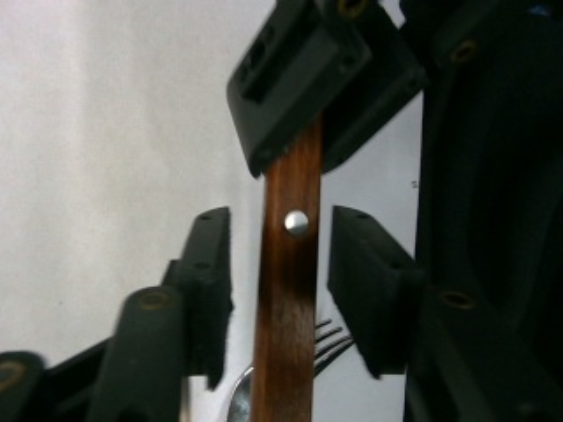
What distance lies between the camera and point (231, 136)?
0.15m

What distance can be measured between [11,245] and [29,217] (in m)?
0.01

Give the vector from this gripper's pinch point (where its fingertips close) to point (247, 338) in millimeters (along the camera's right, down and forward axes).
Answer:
(-15, 46, 42)

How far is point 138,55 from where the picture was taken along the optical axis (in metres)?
0.14

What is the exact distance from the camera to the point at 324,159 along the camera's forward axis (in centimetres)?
8.7

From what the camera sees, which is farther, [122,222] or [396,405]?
[396,405]

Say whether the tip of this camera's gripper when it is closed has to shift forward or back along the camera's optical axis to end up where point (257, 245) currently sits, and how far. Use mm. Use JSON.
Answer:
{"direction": "forward", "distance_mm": 40}

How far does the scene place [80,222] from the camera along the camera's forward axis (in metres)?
0.14

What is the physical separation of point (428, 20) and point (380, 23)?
11 millimetres

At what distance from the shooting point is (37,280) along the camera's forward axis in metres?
0.14

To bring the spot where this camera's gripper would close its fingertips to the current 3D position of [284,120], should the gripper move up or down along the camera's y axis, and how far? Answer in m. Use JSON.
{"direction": "up", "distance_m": 0.027}

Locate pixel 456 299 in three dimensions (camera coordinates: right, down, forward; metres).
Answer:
(0.032, 0.017, 0.074)

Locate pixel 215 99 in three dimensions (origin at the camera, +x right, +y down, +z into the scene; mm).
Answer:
(-26, -43, 146)

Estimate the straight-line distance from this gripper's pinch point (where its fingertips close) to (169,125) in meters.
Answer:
0.07

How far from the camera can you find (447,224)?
196 millimetres

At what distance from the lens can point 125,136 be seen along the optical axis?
0.14m

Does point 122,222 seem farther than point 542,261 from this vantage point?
No

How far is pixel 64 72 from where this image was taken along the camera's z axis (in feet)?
0.45

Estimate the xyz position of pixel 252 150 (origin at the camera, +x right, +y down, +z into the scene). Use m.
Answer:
(-0.007, -0.015, 0.092)

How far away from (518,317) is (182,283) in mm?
208

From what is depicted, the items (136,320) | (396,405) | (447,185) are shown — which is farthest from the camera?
(447,185)

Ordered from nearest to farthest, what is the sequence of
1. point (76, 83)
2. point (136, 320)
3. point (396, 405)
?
point (136, 320) < point (76, 83) < point (396, 405)

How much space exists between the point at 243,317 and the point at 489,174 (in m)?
0.14

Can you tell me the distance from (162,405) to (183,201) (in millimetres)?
107

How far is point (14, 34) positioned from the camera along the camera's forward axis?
132 mm

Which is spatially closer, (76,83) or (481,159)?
(76,83)
